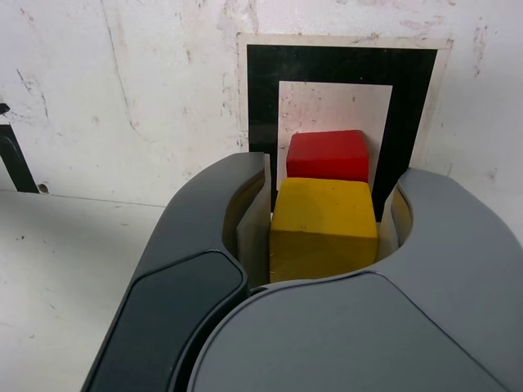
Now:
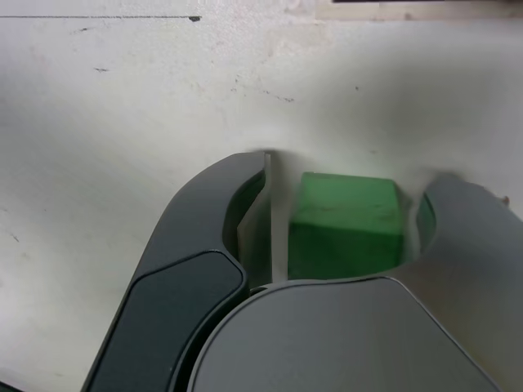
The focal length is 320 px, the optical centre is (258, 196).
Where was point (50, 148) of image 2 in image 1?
[94, 258]
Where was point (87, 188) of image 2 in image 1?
[116, 280]
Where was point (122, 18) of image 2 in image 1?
[147, 206]
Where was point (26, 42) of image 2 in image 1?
[89, 209]
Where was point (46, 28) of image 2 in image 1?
[102, 205]
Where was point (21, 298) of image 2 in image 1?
[55, 344]
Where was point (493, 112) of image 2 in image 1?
hidden
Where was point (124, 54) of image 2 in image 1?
[147, 220]
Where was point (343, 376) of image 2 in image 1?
on the gripper
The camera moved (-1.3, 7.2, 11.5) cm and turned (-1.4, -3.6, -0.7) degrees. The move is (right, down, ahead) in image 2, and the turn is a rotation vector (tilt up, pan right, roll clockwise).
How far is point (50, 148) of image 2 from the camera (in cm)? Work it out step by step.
Same point in image 1: (94, 258)
Lens distortion: small
Without the rotation = (94, 258) rotated by (1.4, 3.6, 0.7) degrees = (119, 246)
Parallax in y = 246 - 148 = 98 px
Pixels from centre = 246 - 196 = 50 px
Depth = (focal length * move down - pixels from centre * move ahead) / parallax = (320 * 7.2 - 50 * 11.5) / 98 = (2304 - 575) / 98 = 1729 / 98 = 17.6 cm
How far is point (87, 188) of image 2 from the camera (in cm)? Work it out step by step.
Same point in image 1: (116, 280)
Lens distortion: small
Without the rotation = (116, 280) rotated by (1.4, 3.6, 0.7) degrees = (139, 268)
Parallax in y = 268 - 188 = 80 px
Pixels from centre = 268 - 196 = 72 px
Depth = (focal length * move down - pixels from centre * move ahead) / parallax = (320 * 7.2 - 72 * 11.5) / 80 = (2304 - 828) / 80 = 1476 / 80 = 18.4 cm
